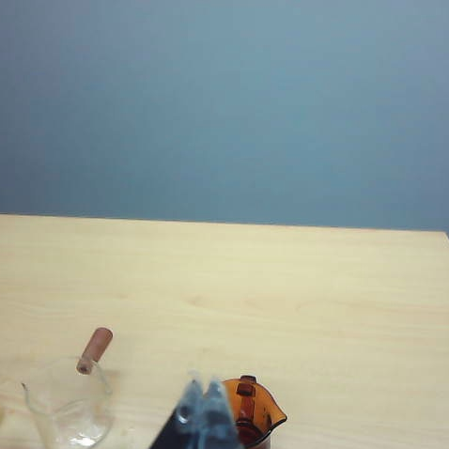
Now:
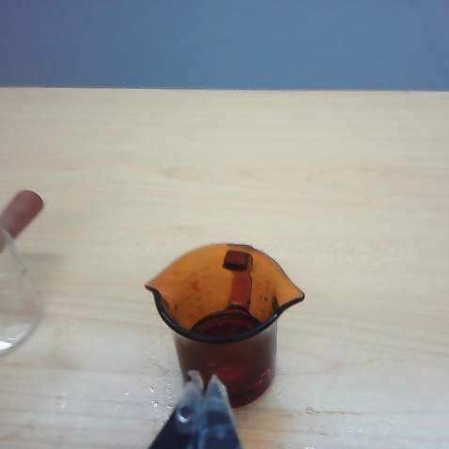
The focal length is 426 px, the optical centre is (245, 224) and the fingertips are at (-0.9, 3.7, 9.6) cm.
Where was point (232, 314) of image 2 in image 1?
[241, 423]
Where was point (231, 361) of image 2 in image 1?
out of view
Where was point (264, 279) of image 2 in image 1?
[262, 403]
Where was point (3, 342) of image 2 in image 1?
[89, 439]
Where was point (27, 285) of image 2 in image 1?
[101, 396]
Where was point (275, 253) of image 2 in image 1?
[272, 373]
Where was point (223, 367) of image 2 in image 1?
out of view
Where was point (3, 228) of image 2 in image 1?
[92, 358]
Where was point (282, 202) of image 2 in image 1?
[276, 330]
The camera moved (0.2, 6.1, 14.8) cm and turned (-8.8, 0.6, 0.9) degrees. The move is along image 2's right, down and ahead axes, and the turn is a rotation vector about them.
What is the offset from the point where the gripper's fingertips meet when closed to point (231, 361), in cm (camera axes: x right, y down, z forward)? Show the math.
Same point in image 1: out of view, so can't triangulate
Depth by eye ~ 18.2 cm
Right of the camera = (x - centre x) * depth / focal length = (231 - 245) * 18.2 / 426 = -0.6 cm
Down from the camera = (y - centre y) * depth / focal length = (361 - 224) * 18.2 / 426 = 5.9 cm
Offset = (right, down, depth) - fingertips = (-0.6, 5.9, 18.2) - (-0.9, 3.7, 9.6) = (0.3, 2.2, 8.6) cm
Is that point where the fingertips would close? no
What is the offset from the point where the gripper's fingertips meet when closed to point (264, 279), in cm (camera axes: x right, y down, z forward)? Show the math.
Same point in image 1: (262, 403)
Lens distortion: small
Corrected for the turn = (262, 403) rotated by (8.8, -0.6, -0.9) degrees = (259, 330)
Parallax in y = 330 - 279 = 51 px
Pixels from centre = 330 - 224 = 106 px
Depth = (focal length * move down - pixels from centre * move ahead) / parallax = (426 * 6.1 - 106 * 14.8) / 51 = (2598.6 - 1568.8) / 51 = 1029.8 / 51 = 20.2 cm
Right of the camera = (x - centre x) * depth / focal length = (264 - 245) * 20.2 / 426 = 0.9 cm
Down from the camera = (y - centre y) * depth / focal length = (279 - 224) * 20.2 / 426 = 2.6 cm
Offset = (right, down, depth) - fingertips = (0.9, 2.6, 20.2) - (-0.9, 3.7, 9.6) = (1.8, -1.1, 10.6) cm
Is that point where the fingertips would close? no
